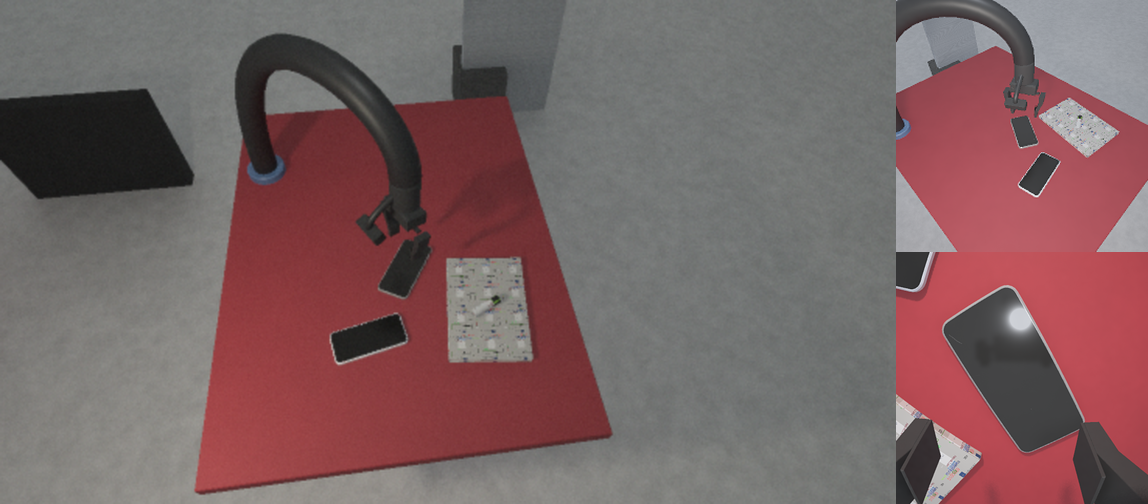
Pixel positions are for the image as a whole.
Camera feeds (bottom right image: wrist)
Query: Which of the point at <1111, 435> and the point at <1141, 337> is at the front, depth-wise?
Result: The point at <1141, 337> is nearer the lens.
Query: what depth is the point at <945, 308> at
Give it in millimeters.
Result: 165 mm or so.
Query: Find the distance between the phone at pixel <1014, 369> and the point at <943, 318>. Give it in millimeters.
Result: Close to 74 mm.
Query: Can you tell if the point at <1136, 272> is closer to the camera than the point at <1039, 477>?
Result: yes
